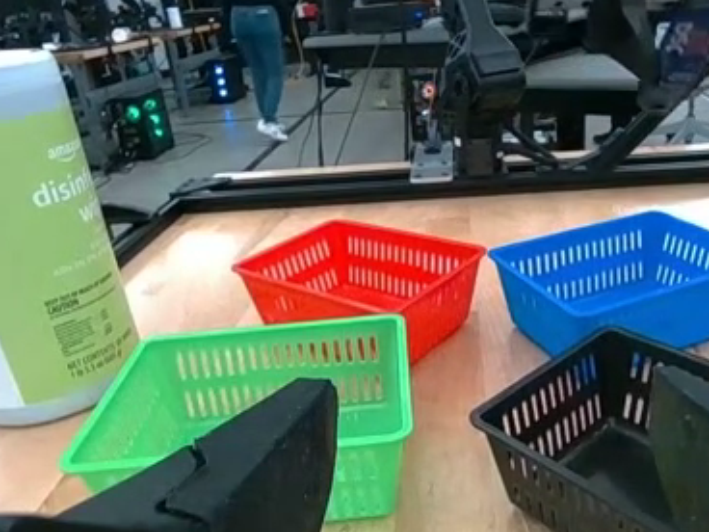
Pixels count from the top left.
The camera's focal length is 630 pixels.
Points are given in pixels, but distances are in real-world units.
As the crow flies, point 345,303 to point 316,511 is 32 cm.
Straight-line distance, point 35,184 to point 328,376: 20 cm.
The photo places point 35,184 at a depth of 38 cm.
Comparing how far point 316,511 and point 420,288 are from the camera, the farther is point 420,288.
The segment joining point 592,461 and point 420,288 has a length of 22 cm.
